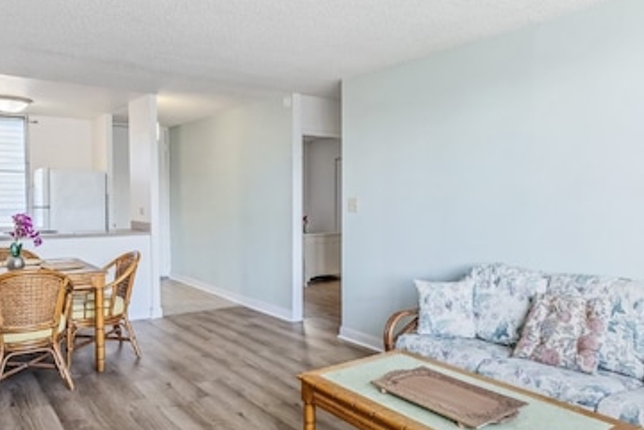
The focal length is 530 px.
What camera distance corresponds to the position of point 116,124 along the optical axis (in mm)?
7169

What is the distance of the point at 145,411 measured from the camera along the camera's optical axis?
10.3 ft

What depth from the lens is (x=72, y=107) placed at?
618 cm

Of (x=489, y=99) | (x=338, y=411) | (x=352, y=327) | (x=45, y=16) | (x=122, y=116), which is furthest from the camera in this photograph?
(x=122, y=116)

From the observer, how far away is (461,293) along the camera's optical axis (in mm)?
3296

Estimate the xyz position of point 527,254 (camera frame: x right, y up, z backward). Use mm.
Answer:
(1278, -235, -3313)

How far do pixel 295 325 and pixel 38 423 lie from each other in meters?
2.61

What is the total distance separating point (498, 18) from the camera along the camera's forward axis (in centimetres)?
305

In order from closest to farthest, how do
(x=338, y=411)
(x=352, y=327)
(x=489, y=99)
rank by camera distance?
(x=338, y=411) → (x=489, y=99) → (x=352, y=327)

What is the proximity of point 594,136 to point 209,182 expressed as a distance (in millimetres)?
4873

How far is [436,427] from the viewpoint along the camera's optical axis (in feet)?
6.32

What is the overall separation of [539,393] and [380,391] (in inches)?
29.2

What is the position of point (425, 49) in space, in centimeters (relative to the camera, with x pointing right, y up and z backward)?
(73, 118, -367)

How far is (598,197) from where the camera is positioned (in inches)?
116

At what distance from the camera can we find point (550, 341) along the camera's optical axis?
2.75 m

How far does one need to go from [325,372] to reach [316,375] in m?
0.06

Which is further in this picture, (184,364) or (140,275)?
(140,275)

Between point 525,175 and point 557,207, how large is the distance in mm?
283

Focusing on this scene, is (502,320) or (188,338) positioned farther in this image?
(188,338)

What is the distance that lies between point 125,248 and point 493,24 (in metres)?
4.07

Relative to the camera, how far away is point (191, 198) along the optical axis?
723cm

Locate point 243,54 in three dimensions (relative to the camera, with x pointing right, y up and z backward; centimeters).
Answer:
(-57, 118, -375)
